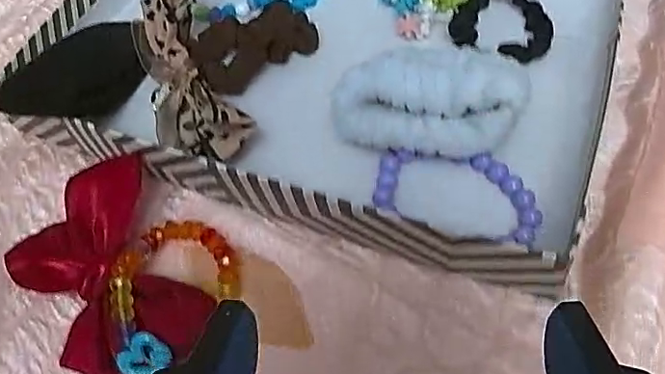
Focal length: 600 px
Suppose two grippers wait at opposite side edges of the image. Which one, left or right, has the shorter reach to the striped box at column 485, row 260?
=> right
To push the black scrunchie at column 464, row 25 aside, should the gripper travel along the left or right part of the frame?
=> right
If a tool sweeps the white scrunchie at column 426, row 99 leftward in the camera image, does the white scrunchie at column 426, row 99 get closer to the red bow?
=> yes
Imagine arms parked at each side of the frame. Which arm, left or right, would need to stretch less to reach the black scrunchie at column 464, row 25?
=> right
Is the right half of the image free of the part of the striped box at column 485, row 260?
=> no
